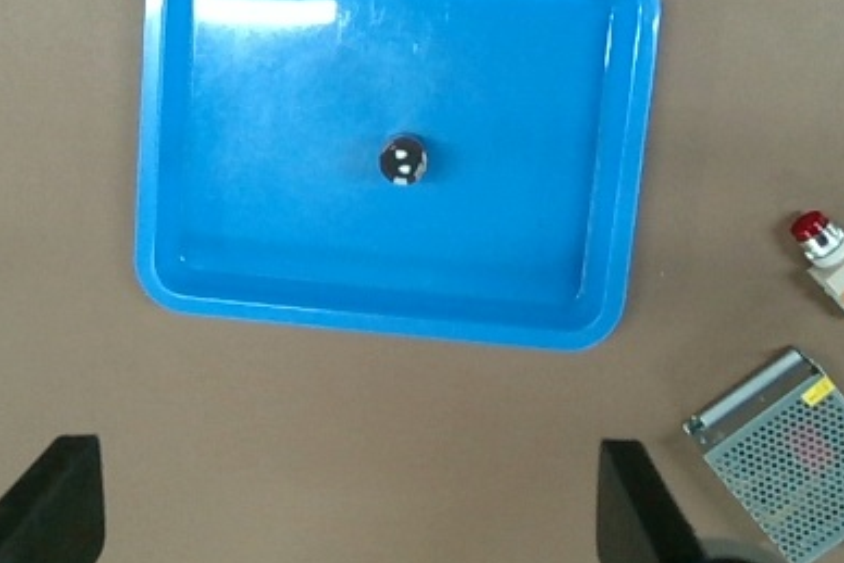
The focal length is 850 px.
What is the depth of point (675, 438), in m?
0.607
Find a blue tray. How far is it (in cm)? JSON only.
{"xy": [301, 48], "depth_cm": 57.8}
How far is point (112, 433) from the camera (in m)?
0.621
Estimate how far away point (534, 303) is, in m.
0.593
